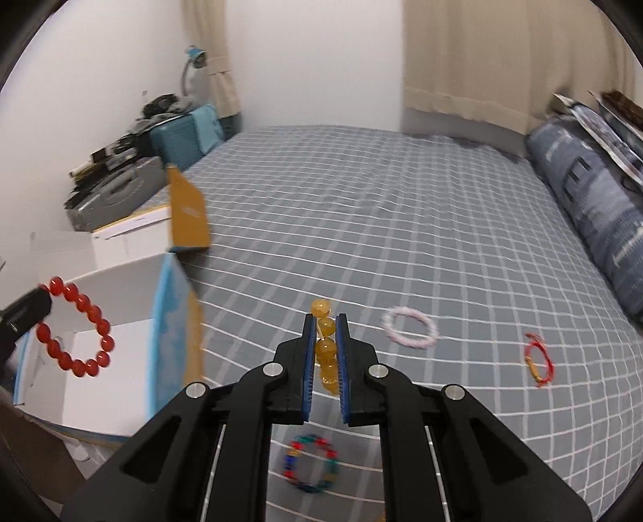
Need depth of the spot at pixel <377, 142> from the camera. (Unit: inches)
35.0 inches
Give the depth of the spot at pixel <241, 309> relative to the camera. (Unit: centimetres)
35.3 centimetres
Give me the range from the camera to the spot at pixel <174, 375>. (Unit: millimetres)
195 millimetres
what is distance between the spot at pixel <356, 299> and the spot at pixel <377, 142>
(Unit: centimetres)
75.6 centimetres
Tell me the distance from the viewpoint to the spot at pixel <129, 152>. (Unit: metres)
0.685 metres
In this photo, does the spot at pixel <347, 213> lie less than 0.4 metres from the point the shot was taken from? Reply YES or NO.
NO
